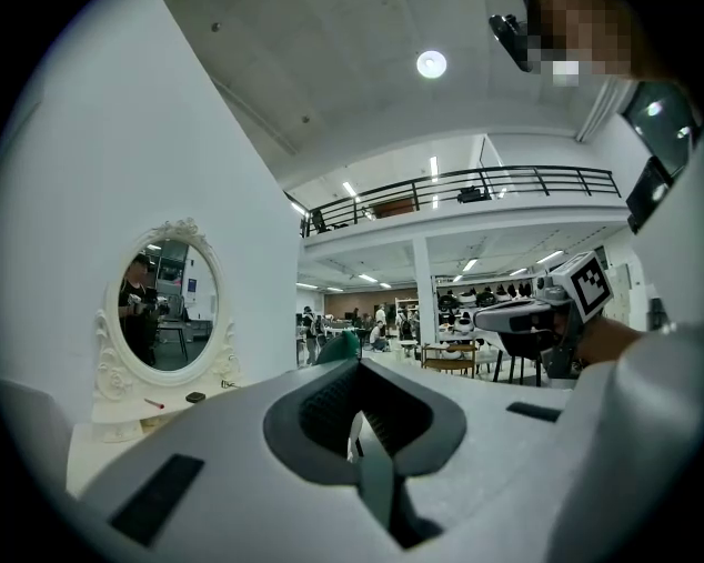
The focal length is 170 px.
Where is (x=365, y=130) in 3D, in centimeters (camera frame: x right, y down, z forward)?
(32.8, -366.2, 320.2)

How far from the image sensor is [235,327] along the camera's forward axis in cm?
77.5

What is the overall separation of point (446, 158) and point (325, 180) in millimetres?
3977

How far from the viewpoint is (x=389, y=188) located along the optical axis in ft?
10.639

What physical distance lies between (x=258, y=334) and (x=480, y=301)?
9.383ft

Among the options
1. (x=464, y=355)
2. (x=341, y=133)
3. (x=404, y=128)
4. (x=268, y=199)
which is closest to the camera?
(x=268, y=199)

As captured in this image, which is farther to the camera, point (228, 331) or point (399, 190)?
point (399, 190)

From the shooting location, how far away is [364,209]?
339.4 cm

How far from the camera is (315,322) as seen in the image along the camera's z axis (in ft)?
13.528

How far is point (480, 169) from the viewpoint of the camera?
2.404 m

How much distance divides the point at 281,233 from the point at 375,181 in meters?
5.422

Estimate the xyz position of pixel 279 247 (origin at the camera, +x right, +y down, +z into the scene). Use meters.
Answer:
(-0.523, -0.246, 1.133)

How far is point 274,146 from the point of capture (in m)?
3.824

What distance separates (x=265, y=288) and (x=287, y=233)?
0.465m

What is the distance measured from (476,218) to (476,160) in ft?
10.298

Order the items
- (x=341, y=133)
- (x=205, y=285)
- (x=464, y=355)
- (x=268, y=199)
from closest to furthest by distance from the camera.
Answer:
(x=205, y=285) < (x=268, y=199) < (x=464, y=355) < (x=341, y=133)

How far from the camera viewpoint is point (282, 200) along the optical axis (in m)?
1.169

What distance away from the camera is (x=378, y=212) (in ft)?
10.633

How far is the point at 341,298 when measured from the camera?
6313mm

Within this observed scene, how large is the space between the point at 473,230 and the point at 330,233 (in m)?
2.621

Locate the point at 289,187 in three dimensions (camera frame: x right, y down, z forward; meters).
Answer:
(-1.934, -2.896, 4.550)

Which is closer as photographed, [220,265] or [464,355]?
[220,265]
